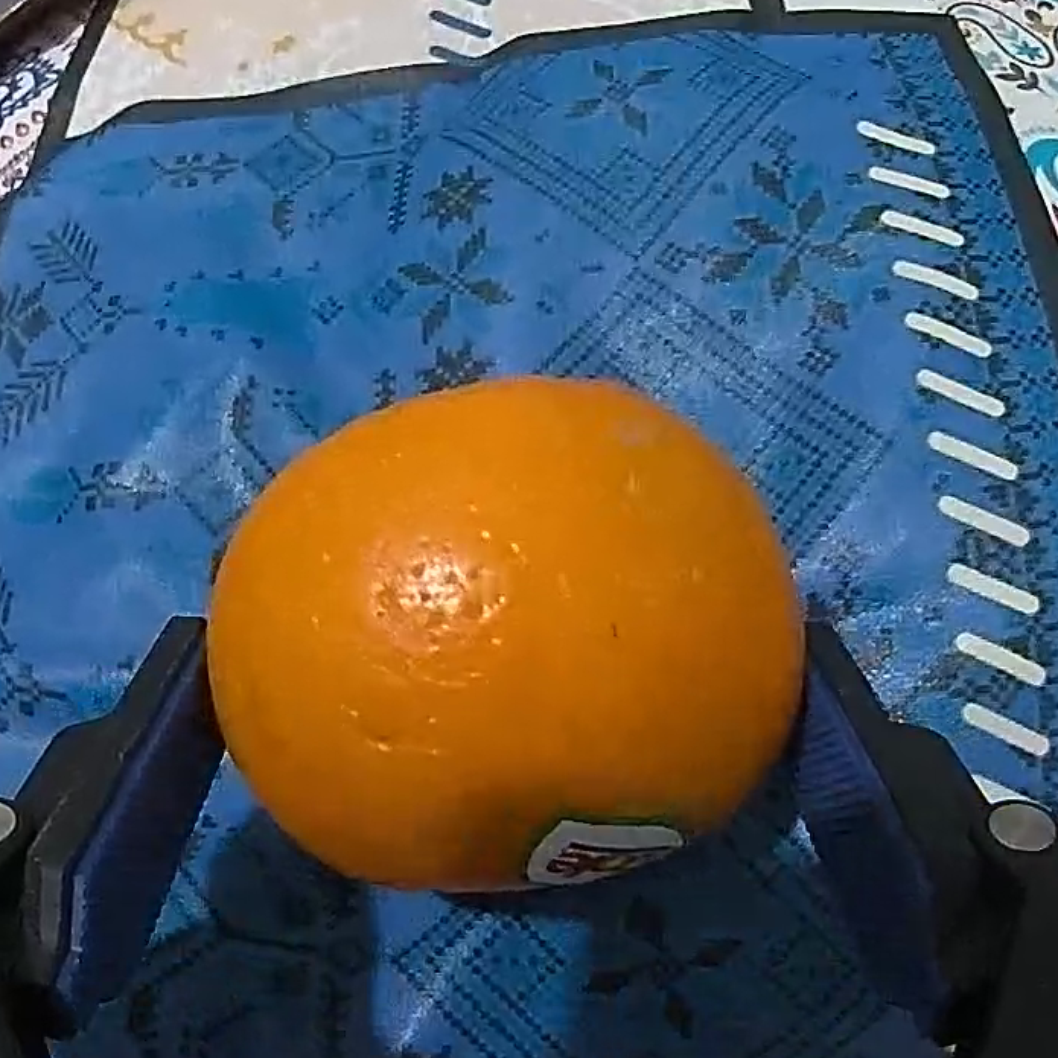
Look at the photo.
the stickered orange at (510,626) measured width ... 2.5 in
